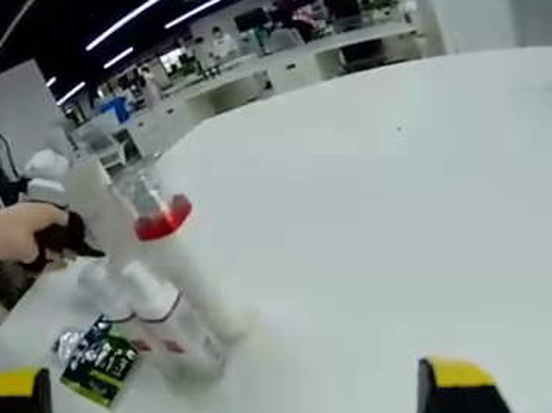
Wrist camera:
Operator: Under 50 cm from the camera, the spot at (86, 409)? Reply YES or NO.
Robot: YES.
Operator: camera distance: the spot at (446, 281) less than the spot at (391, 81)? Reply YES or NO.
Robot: YES.
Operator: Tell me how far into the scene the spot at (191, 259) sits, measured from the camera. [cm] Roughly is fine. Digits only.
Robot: 21
